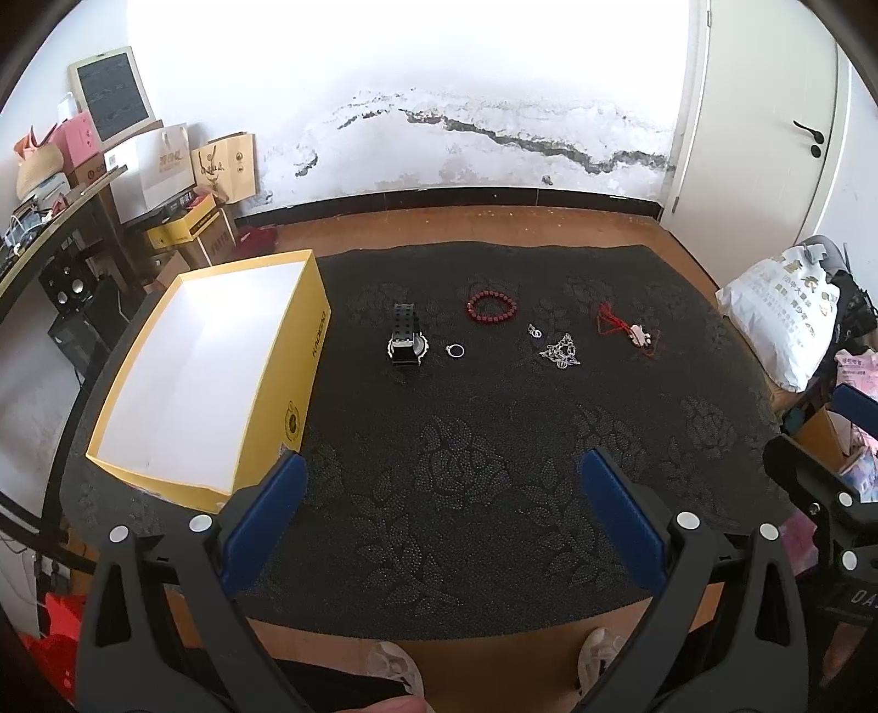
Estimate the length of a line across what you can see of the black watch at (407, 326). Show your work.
Physical size ≈ 7.2 cm
Edges: (407, 303), (407, 365)
Size in pixels = 365 - 303 = 62 px
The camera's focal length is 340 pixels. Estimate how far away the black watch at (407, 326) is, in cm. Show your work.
Depth = focal length · physical size / size in pixels = 340 · 7.2 / 62 = 39.5 cm
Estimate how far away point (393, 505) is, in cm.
29.3
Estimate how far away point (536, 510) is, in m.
0.285
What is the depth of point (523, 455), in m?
0.324
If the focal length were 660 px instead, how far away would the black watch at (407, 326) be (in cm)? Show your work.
Depth = focal length · physical size / size in pixels = 660 · 7.2 / 62 = 76.6 cm
